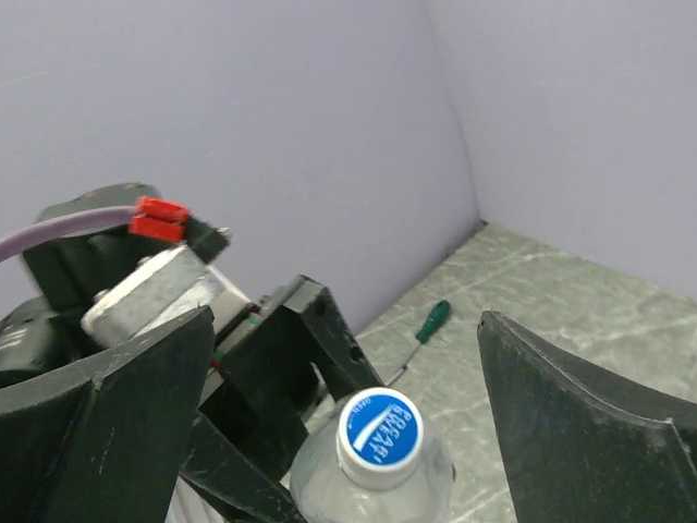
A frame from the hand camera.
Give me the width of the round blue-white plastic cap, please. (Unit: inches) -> approximately 1.1 in
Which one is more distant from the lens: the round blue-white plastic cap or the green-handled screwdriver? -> the green-handled screwdriver
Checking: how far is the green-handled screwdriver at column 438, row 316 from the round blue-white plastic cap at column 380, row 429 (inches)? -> approximately 26.2 in
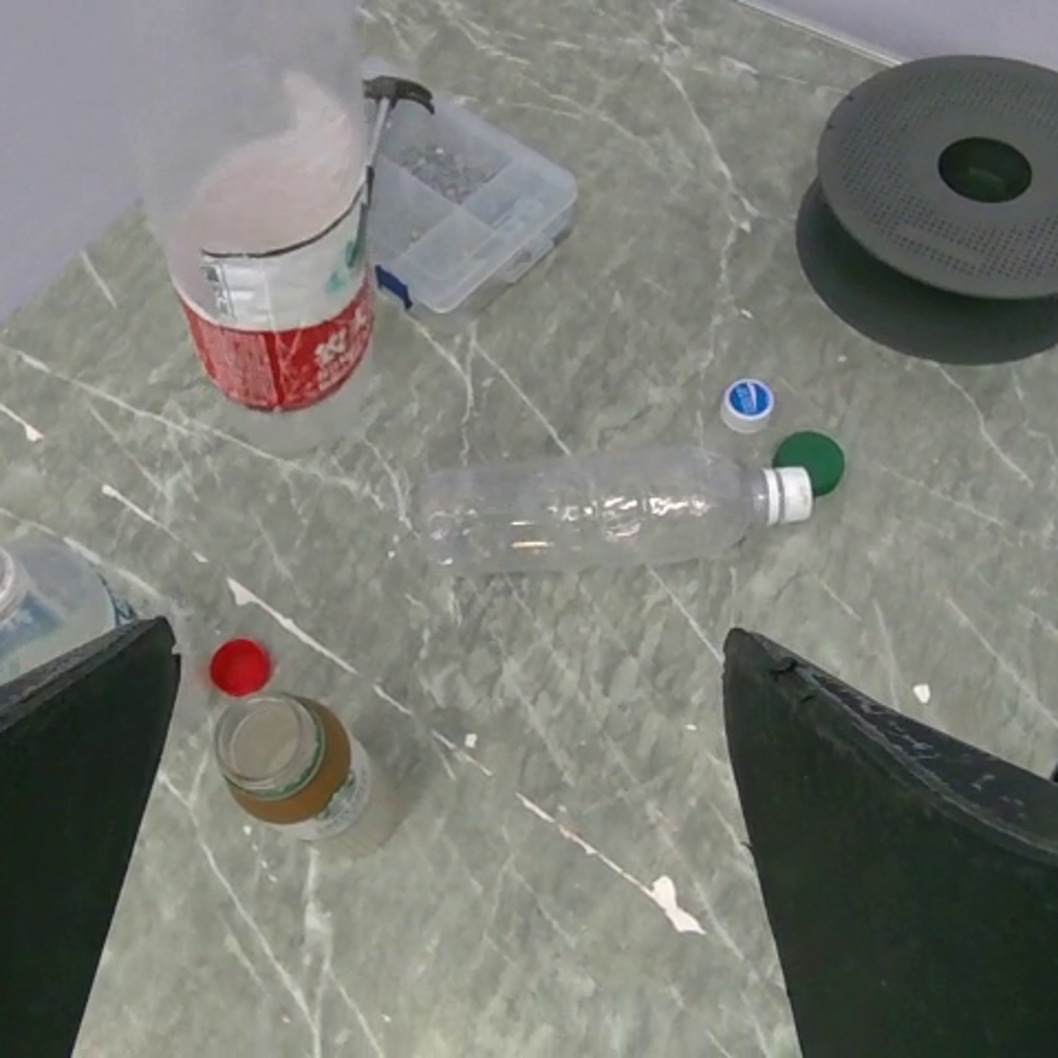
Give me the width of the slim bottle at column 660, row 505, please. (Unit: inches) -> approximately 2.5 in
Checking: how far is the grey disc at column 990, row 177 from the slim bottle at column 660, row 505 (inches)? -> approximately 11.9 in
